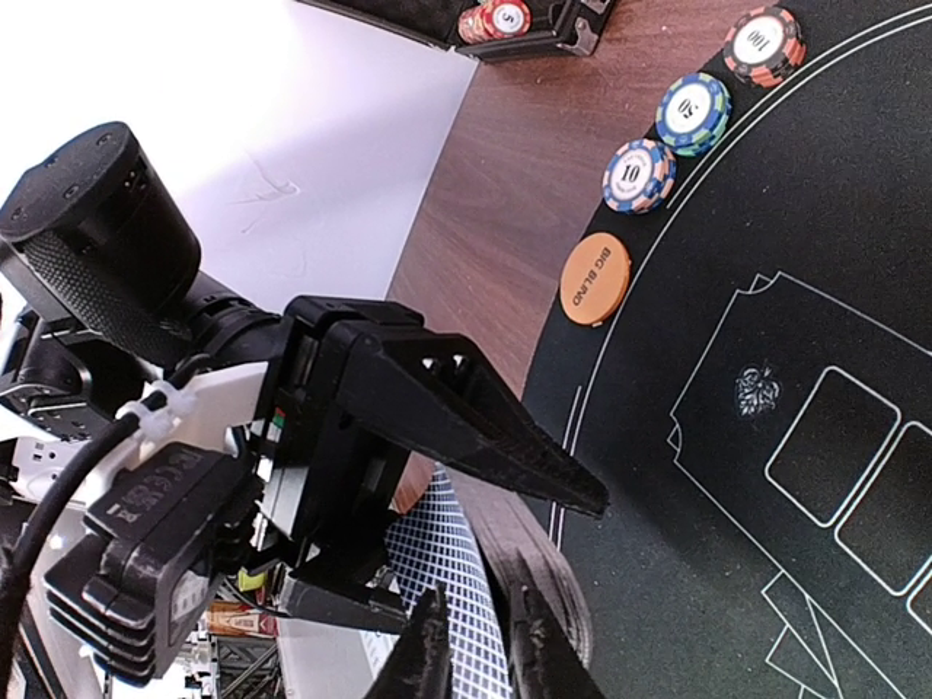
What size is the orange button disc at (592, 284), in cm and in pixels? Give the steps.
Actual span ≈ 4.8 cm
Endpoints: (574, 321), (615, 238)
Span in the image = √((615 − 574)² + (321 − 238)²) = 93 px
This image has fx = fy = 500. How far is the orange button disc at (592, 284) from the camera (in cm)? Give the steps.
Depth = focal length × actual span / span in the image = 500 × 4.8 / 93 = 25.8 cm
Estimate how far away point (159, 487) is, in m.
0.08
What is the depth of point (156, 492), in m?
0.08
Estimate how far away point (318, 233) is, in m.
0.54
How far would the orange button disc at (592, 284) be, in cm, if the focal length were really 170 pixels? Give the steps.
Depth = focal length × actual span / span in the image = 170 × 4.8 / 93 = 8.8 cm
